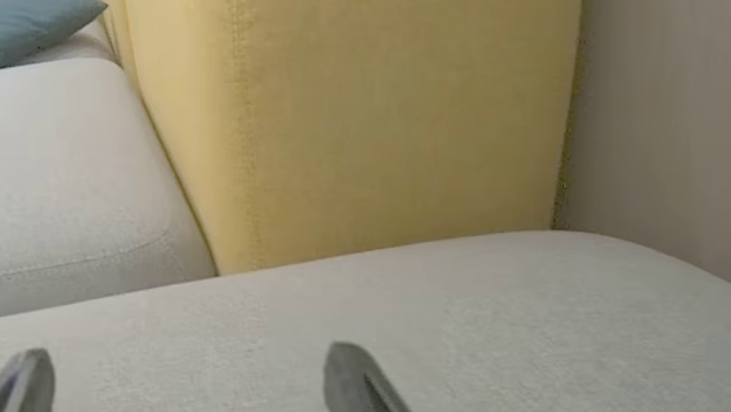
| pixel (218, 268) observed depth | 67.2 cm |
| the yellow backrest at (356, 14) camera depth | 54.5 cm |
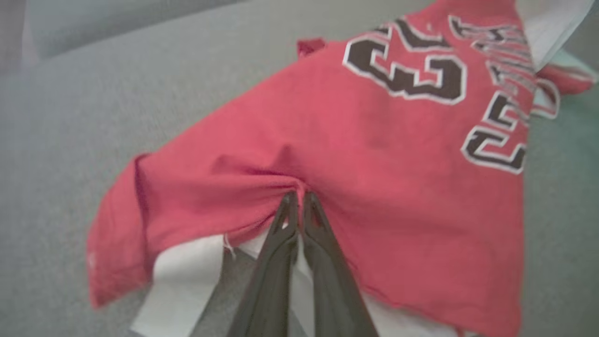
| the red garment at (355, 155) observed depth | 11.3 cm |
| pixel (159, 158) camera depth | 11.8 cm |
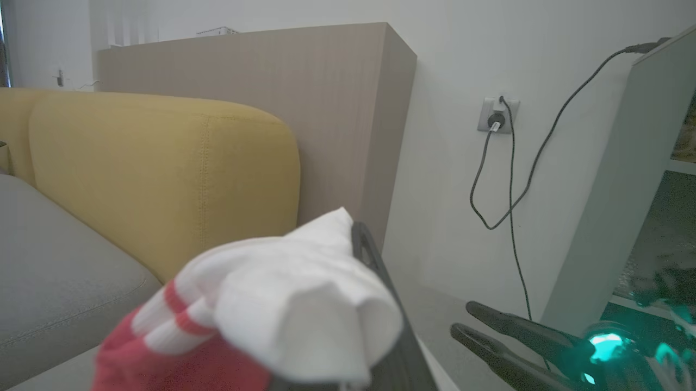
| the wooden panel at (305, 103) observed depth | 68.6 cm |
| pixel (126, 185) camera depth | 57.4 cm |
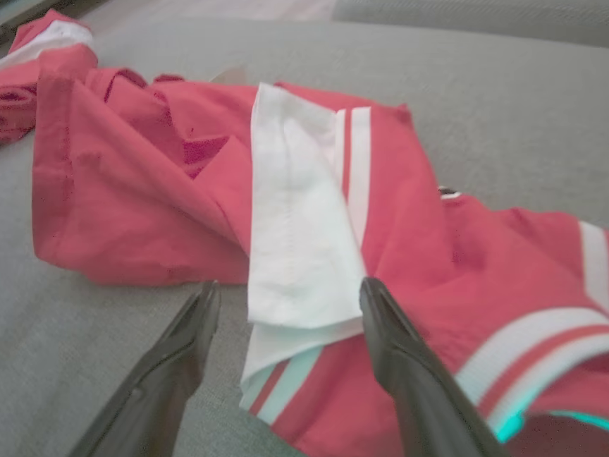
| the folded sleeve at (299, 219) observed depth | 14.8 cm |
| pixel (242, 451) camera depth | 13.4 cm |
